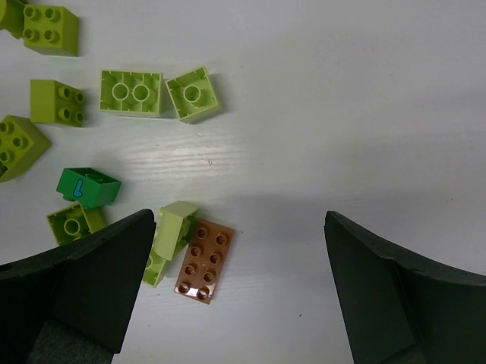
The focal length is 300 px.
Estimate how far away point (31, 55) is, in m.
0.248
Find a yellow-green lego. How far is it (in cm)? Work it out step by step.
Position in the image: (23, 143)
Endpoints: (25, 118), (25, 171)
Apparent size = 171 - 118 = 53 px
True size ≈ 4.3 cm
Distance from the camera = focal length × true size / apparent size = 300 × 4.3 / 53 = 24.3 cm
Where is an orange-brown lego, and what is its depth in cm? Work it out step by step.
Position in the image: (208, 248)
Endpoints: (191, 297), (216, 224)
Apparent size = √((216 - 191)² + (297 - 224)²) = 77 px
True size ≈ 6.5 cm
Distance from the camera = focal length × true size / apparent size = 300 × 6.5 / 77 = 25.3 cm
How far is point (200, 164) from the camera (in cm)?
24.3
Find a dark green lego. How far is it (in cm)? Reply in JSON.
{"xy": [88, 186], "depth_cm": 21.9}
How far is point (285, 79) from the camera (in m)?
0.235
